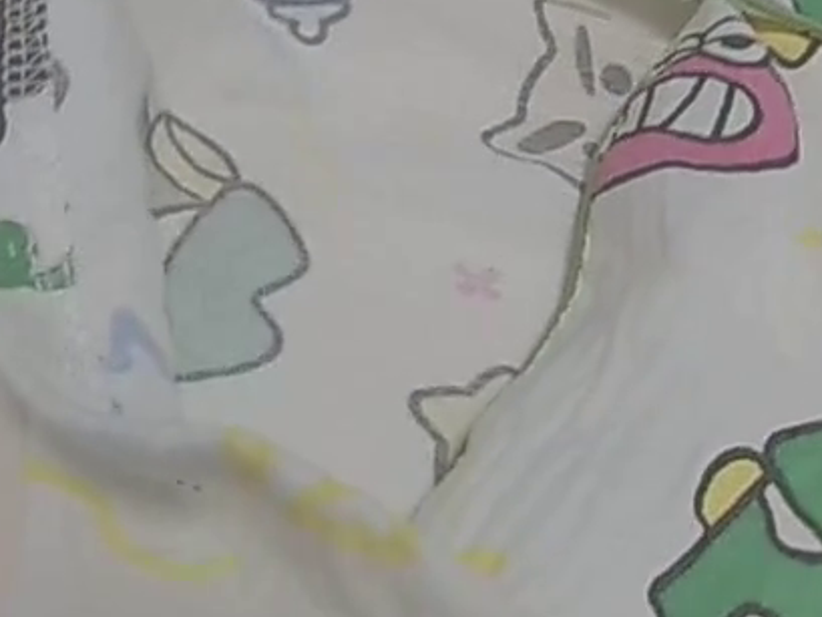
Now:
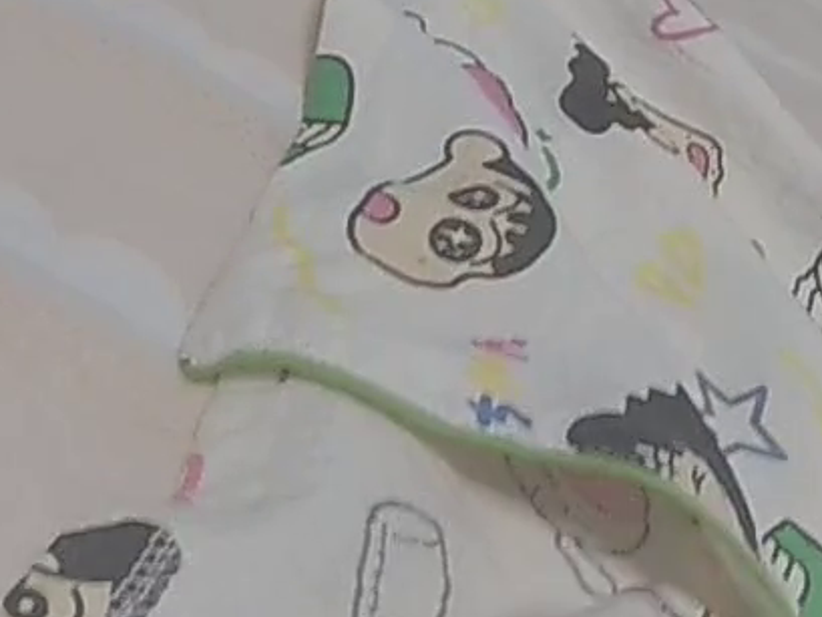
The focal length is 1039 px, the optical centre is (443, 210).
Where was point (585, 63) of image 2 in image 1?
out of view
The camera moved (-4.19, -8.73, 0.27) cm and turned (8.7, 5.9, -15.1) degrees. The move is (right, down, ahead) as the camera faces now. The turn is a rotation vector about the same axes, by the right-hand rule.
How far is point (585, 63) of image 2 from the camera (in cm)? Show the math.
Match in image 1: out of view, so can't triangulate
Depth by eye ≈ 30.2 cm
